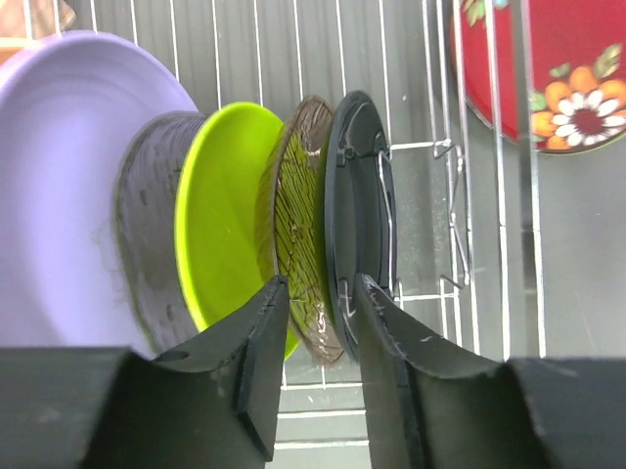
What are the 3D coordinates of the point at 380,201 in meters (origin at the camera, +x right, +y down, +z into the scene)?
(0.035, -0.019, 0.214)

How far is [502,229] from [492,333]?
0.270ft

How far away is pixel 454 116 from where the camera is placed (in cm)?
28.9

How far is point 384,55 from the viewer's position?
0.291 metres

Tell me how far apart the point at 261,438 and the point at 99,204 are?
0.120 meters

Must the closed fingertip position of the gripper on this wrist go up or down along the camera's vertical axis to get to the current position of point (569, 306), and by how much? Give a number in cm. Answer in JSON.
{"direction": "down", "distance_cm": 3.6}

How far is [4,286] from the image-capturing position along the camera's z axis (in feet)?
0.406

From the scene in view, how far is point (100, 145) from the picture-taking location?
0.157 metres

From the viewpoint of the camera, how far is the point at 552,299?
295 millimetres

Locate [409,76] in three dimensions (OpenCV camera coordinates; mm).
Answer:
(70, -121, 290)

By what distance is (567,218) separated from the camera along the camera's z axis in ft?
0.952

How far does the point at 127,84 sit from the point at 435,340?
0.179 meters

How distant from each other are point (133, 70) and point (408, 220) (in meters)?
0.207

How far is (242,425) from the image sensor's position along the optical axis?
6.7 centimetres

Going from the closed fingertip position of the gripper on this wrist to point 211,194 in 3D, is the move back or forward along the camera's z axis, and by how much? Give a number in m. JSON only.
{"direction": "forward", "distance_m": 0.024}

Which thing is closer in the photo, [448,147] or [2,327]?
[2,327]

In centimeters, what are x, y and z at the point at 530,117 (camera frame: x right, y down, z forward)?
(15.0, -8.3, 26.7)

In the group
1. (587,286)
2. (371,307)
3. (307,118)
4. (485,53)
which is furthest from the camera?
(587,286)

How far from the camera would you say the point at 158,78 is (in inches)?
8.08

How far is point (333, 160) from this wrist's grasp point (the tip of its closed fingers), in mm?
50

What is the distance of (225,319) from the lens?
9.9 cm

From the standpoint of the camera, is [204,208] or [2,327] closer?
[2,327]

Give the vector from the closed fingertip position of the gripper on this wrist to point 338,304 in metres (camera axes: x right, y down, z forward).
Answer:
(0.008, 0.010, 0.009)

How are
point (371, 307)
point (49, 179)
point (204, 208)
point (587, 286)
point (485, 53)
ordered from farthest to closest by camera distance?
1. point (587, 286)
2. point (485, 53)
3. point (204, 208)
4. point (49, 179)
5. point (371, 307)

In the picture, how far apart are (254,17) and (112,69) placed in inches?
6.45

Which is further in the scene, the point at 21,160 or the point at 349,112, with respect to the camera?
the point at 349,112

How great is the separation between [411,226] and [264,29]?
19.1cm
